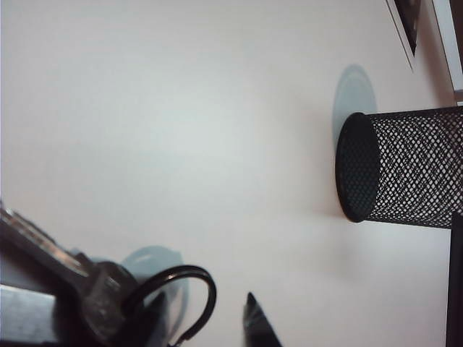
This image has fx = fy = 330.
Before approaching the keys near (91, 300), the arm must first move 3.2 centimeters left and 0.3 centimeters up.
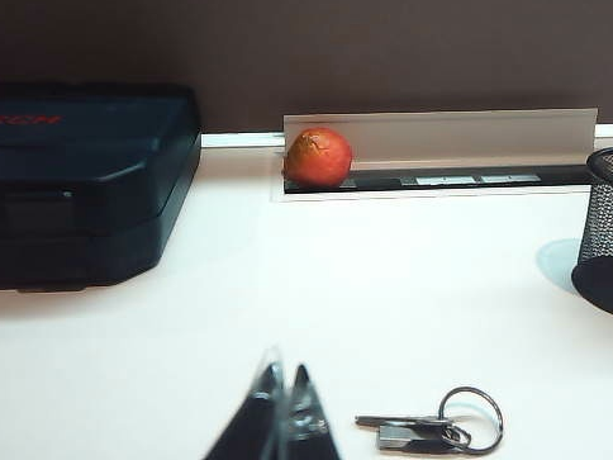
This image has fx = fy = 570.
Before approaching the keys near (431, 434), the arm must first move 5.6 centimeters right and 19.8 centimeters down.
